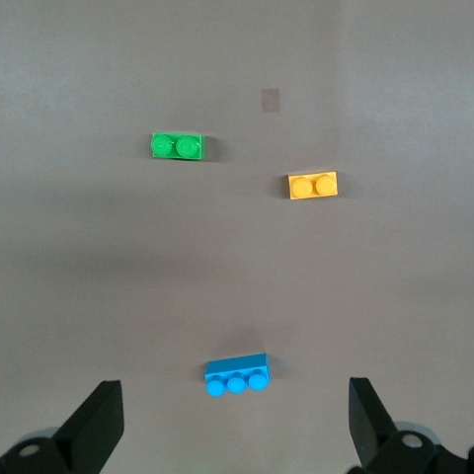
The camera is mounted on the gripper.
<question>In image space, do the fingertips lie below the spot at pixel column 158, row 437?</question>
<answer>no</answer>
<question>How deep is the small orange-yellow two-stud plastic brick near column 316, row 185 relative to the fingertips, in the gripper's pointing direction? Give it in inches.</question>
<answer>about 13.5 inches</answer>
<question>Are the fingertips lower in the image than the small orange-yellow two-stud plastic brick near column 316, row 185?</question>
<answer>yes</answer>
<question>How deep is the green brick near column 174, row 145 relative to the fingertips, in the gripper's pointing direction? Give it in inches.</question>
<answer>about 13.2 inches</answer>
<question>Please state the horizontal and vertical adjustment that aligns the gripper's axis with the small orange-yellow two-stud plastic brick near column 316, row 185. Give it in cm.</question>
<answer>right 8.0 centimeters, up 10.5 centimeters</answer>
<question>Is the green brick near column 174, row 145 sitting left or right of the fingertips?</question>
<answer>left</answer>
